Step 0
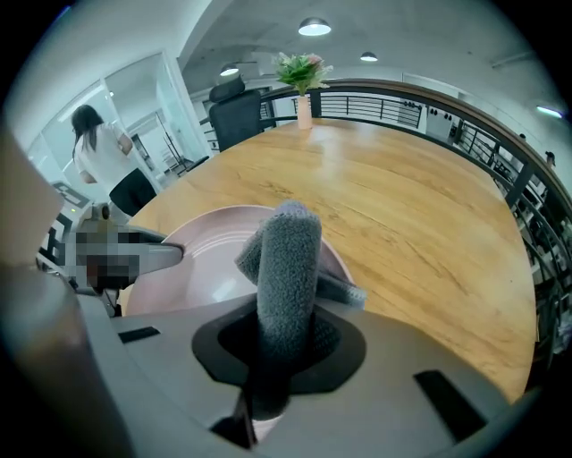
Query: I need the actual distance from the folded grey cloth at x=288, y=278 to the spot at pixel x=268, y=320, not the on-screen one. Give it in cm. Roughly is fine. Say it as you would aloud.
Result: three centimetres
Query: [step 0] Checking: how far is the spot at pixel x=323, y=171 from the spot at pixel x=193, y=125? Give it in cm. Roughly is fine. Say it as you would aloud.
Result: two hundred sixty-three centimetres
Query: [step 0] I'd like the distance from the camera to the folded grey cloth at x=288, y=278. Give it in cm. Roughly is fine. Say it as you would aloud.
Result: seven centimetres
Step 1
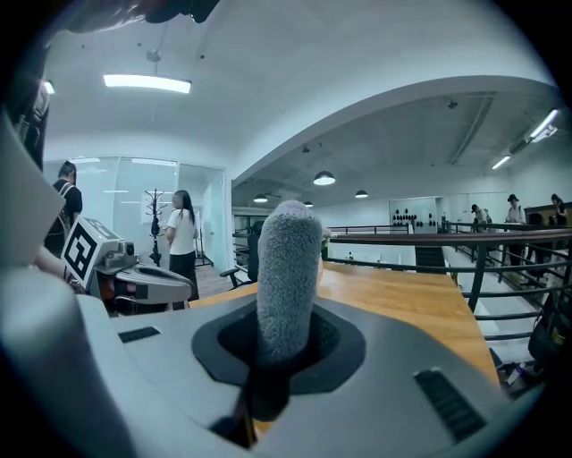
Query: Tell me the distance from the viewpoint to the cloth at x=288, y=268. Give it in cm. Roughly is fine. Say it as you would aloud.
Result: seven centimetres
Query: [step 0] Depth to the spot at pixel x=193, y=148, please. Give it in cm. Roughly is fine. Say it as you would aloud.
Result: two hundred twenty-five centimetres
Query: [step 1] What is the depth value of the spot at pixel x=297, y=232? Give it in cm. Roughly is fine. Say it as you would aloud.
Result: seven centimetres
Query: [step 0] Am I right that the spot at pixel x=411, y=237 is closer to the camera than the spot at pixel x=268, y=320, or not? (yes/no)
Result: no
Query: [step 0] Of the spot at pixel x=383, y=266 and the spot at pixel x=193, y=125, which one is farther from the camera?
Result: the spot at pixel x=193, y=125
